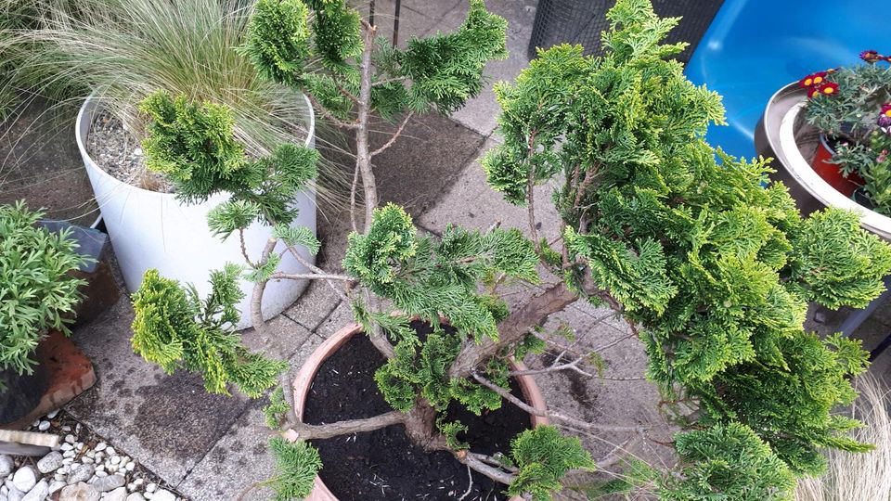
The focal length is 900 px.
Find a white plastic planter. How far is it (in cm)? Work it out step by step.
Pixel: (187, 231)
Opposite edges: (94, 192), (305, 281)
Span in pixels = sqrt((305 - 94)^2 + (281 - 192)^2) = 229 px
Physical span: about 37.2 cm
Depth = focal length * physical span / span in pixels = 900 * 37.2 / 229 = 146.2 cm
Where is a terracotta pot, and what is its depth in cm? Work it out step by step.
Pixel: (833, 170)
Opposite edges: (817, 147), (853, 194)
Span in pixels = sqrt((853 - 817)^2 + (194 - 147)^2) = 59 px
Physical span: about 10.7 cm
Depth = focal length * physical span / span in pixels = 900 * 10.7 / 59 = 163.2 cm
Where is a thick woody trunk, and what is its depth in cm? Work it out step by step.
Pixel: (513, 328)
Opposite edges: (448, 375), (568, 289)
Span in pixels = sqrt((568 - 448)^2 + (375 - 289)^2) = 148 px
Physical span: about 18.1 cm
Depth = focal length * physical span / span in pixels = 900 * 18.1 / 148 = 110.1 cm
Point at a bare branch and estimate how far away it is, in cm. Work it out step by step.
Pixel: (552, 413)
Opposite edges: (472, 376), (641, 431)
Span in pixels = sqrt((641 - 472)^2 + (431 - 376)^2) = 178 px
Physical span: about 22.5 cm
Depth = focal length * physical span / span in pixels = 900 * 22.5 / 178 = 113.8 cm
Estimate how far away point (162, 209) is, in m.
1.39
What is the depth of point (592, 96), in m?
0.87
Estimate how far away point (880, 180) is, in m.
1.52
